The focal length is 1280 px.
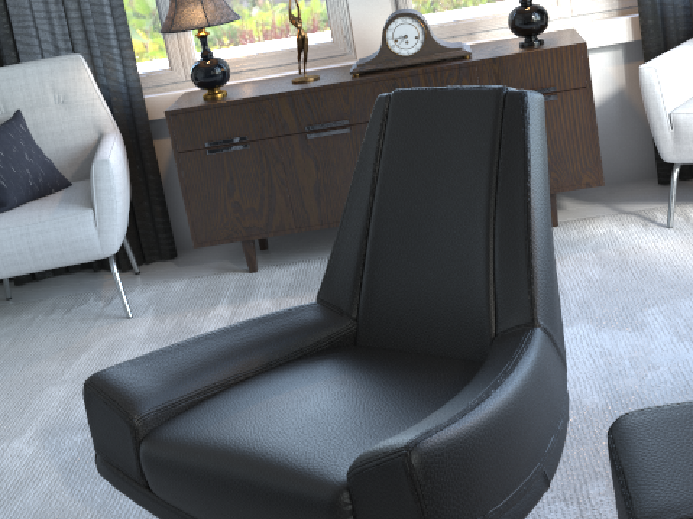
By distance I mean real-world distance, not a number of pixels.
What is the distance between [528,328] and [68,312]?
7.96 ft

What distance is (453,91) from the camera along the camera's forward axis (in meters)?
2.46

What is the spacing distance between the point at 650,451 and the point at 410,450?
1.10 ft

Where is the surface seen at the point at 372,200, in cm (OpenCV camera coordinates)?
(5, -12, 256)

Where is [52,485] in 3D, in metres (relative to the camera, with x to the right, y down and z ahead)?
(-0.69, 0.53, 3.02)

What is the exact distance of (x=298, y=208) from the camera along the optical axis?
431 cm

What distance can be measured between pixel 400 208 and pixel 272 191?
5.98ft

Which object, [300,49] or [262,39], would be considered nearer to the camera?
[300,49]

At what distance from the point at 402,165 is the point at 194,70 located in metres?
1.93

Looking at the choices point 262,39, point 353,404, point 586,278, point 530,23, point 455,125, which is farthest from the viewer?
point 262,39

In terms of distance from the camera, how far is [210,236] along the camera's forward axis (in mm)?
4358

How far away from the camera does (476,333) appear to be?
238 centimetres

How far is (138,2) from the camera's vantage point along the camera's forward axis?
15.3 feet

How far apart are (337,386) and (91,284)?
252cm

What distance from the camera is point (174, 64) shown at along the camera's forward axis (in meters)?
4.68

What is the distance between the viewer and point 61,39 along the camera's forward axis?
4.52 metres

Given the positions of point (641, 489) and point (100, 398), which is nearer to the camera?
point (641, 489)

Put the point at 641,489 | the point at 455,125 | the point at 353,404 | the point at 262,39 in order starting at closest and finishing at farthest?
1. the point at 641,489
2. the point at 353,404
3. the point at 455,125
4. the point at 262,39

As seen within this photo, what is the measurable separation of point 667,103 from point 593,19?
707 millimetres

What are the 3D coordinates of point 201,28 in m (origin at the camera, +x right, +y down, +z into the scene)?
(-0.47, -0.75, 4.15)

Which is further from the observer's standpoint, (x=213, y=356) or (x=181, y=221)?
(x=181, y=221)

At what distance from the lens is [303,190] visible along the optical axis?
4.29 metres

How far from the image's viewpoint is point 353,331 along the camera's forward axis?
8.46ft
